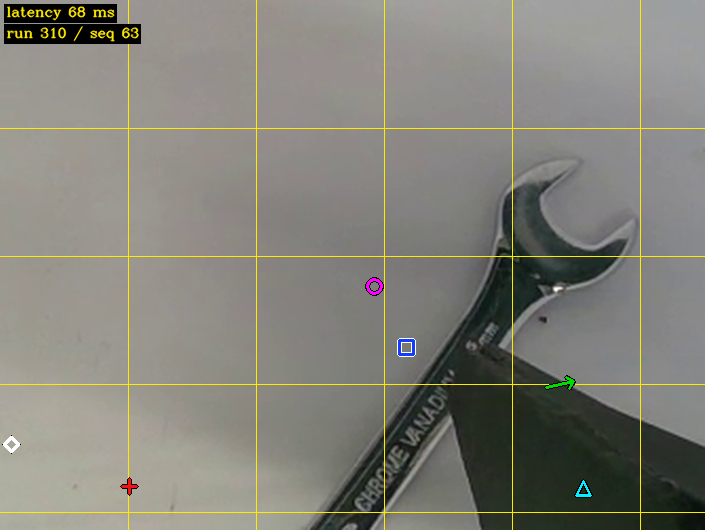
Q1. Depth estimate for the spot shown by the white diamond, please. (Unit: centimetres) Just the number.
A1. 21.8

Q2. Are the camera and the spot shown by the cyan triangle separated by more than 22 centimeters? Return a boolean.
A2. false

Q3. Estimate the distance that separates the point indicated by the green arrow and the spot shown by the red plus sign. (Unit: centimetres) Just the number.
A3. 11.9

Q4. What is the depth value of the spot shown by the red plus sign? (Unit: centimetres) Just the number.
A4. 21.5

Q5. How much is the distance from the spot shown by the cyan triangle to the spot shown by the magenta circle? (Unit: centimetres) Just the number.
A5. 12.9

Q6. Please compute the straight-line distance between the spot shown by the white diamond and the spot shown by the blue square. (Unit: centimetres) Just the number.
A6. 11.1

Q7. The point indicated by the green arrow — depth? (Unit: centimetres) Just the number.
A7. 22.3

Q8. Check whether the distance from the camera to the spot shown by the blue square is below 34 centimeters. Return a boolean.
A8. true

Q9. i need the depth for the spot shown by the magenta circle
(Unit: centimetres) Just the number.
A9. 22.8

